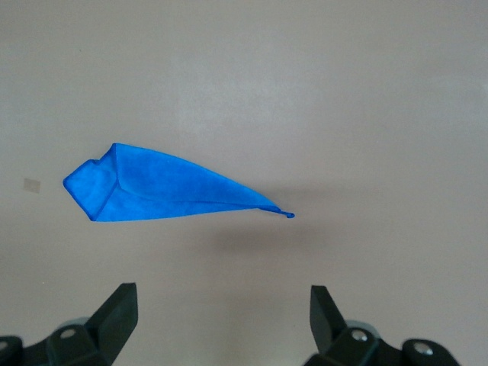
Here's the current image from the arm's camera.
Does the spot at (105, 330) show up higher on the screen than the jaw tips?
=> No.
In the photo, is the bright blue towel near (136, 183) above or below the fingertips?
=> The bright blue towel near (136, 183) appears above the fingertips in the photo.
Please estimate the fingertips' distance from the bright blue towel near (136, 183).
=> About 41.7 centimeters straight-line.
